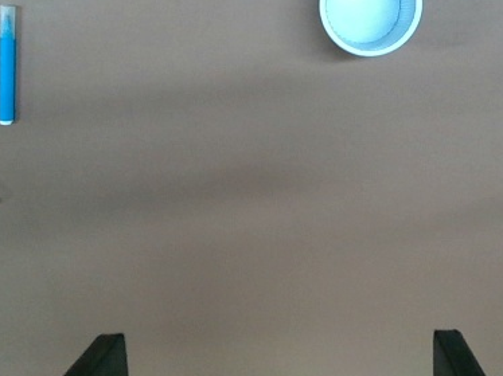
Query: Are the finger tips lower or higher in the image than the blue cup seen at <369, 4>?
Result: The finger tips are lower in the image.
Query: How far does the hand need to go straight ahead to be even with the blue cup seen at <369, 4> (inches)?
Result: About 15.8in.
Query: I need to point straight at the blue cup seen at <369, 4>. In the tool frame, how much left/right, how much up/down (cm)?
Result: Move the gripper 7.1cm right and 16.8cm up.
